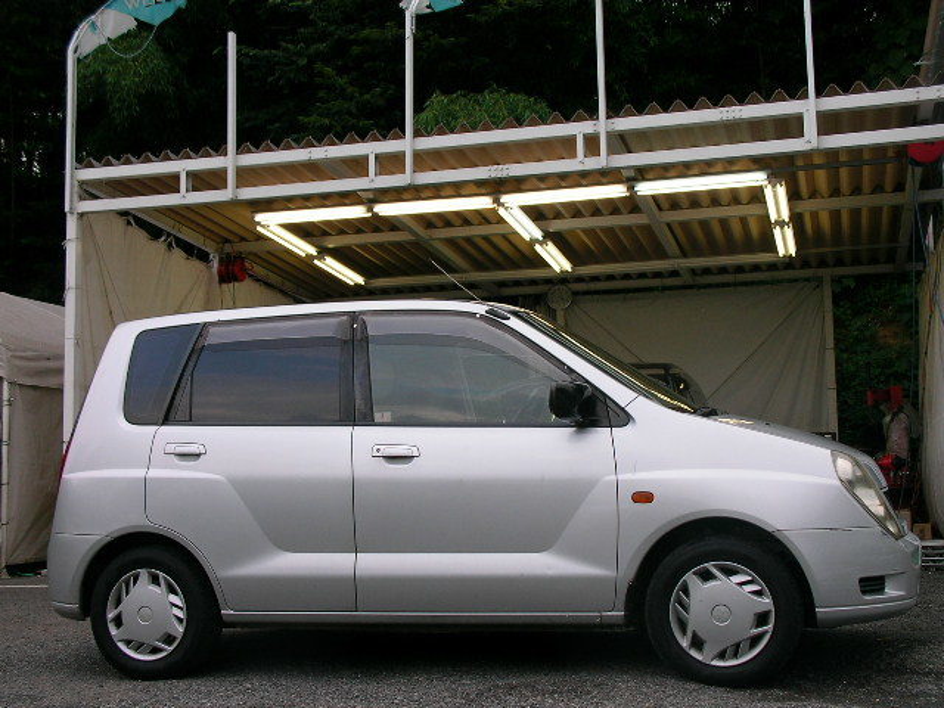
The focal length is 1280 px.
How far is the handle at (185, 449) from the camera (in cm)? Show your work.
Opposite edges: (164, 450), (206, 450)
Real size ≈ 18.4 cm
Apparent size = 206 - 164 = 42 px
Depth = focal length · real size / apparent size = 1280 · 18.4 / 42 = 560.8 cm
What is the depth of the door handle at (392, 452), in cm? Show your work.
Opposite edges: (371, 451), (419, 451)
Real size ≈ 19.6 cm
Apparent size = 419 - 371 = 48 px
Depth = focal length · real size / apparent size = 1280 · 19.6 / 48 = 522.7 cm
